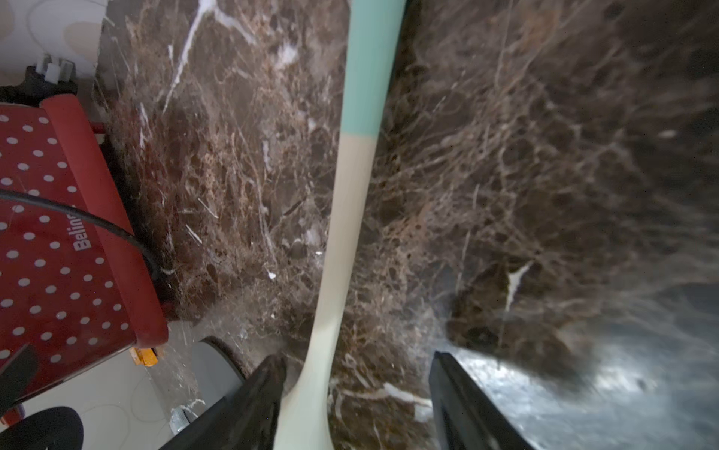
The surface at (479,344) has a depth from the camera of 4 in.
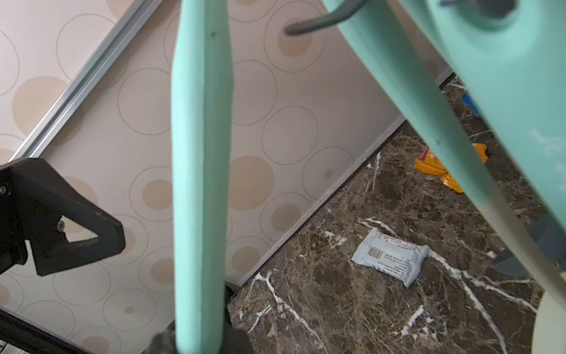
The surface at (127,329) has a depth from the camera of 29 in.
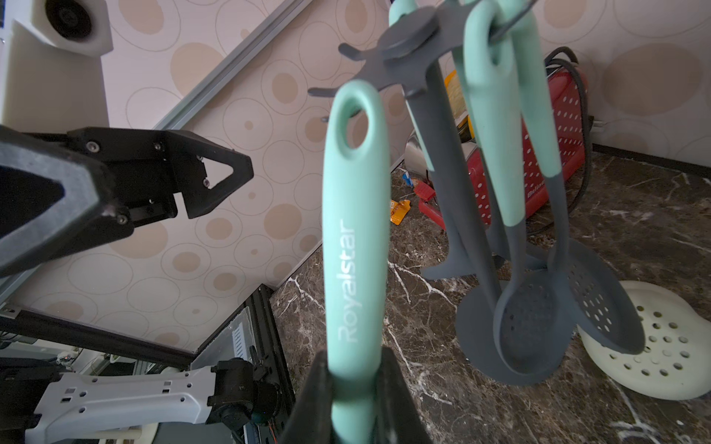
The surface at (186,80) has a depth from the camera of 19 in.
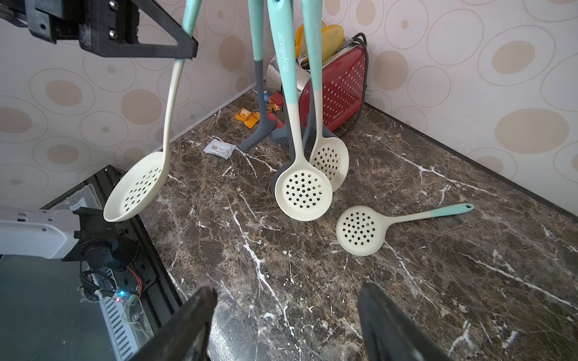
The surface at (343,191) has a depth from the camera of 20 in.
